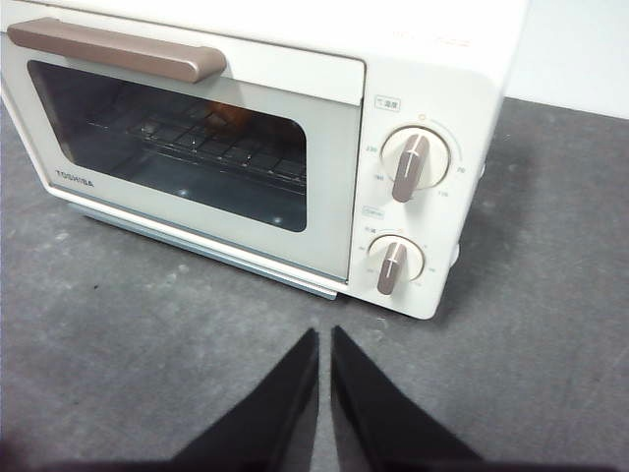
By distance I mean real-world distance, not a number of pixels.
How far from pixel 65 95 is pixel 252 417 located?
360mm

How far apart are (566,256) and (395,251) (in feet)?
0.716

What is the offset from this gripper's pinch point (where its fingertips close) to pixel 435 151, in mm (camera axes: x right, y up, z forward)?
(57, 72, 102)

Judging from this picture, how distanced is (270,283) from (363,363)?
10.85 inches

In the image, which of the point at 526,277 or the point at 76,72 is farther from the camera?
the point at 526,277

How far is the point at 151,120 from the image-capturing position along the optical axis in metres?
0.428

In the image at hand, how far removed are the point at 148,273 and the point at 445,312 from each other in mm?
245

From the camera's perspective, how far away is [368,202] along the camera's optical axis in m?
0.264

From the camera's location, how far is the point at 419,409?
3.13 inches

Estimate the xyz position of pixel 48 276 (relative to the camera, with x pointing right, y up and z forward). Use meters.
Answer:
(-0.226, -0.035, 0.368)

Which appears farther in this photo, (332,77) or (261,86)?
(261,86)

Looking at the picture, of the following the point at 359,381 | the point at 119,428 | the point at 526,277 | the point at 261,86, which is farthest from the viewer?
the point at 526,277

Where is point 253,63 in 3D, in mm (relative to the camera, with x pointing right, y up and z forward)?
(-37, 91, 237)

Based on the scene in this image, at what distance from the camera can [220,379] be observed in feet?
0.994

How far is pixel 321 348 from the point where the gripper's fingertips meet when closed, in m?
0.206

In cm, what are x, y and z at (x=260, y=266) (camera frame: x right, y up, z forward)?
(-4.8, -2.5, 34.7)

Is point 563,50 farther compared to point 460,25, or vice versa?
point 563,50

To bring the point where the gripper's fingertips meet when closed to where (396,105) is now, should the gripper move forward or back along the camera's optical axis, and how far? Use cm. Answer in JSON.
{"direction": "forward", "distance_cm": 9.7}

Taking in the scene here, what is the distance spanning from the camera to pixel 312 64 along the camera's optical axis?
22.4 cm

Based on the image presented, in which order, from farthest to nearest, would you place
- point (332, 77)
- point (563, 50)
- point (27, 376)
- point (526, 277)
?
point (563, 50), point (526, 277), point (27, 376), point (332, 77)

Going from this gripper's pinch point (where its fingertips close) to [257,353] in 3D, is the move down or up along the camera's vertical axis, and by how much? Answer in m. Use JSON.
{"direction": "down", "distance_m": 0.056}

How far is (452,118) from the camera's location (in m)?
0.213

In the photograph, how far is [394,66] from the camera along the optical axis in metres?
0.209

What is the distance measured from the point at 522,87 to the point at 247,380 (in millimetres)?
550

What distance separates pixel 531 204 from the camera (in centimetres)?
45.4

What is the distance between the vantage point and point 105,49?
0.241 metres

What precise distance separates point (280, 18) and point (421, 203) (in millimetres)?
125
